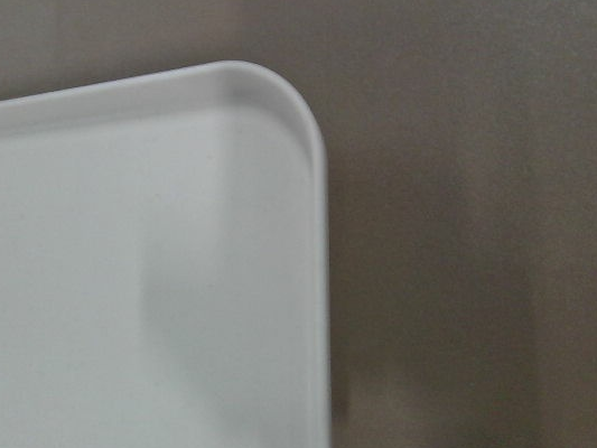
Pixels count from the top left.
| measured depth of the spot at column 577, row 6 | 165 mm |
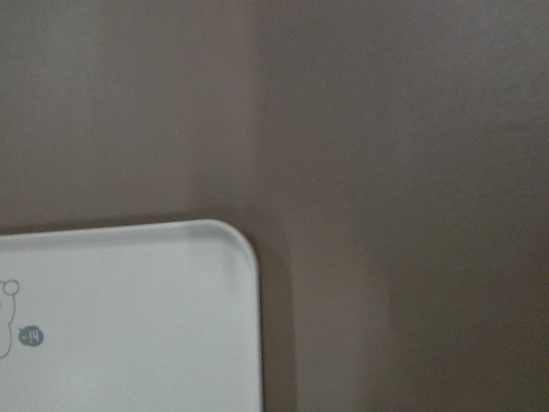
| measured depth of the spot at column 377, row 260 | 217 mm |
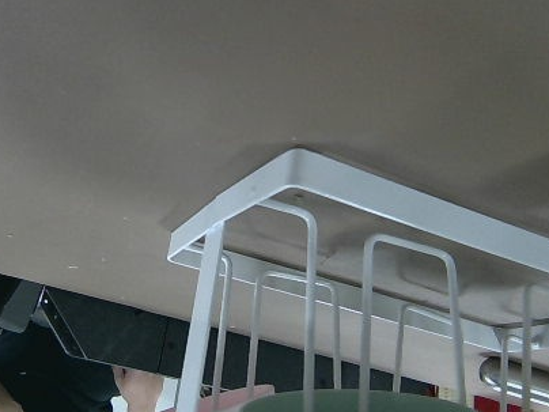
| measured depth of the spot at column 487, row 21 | 149 mm |
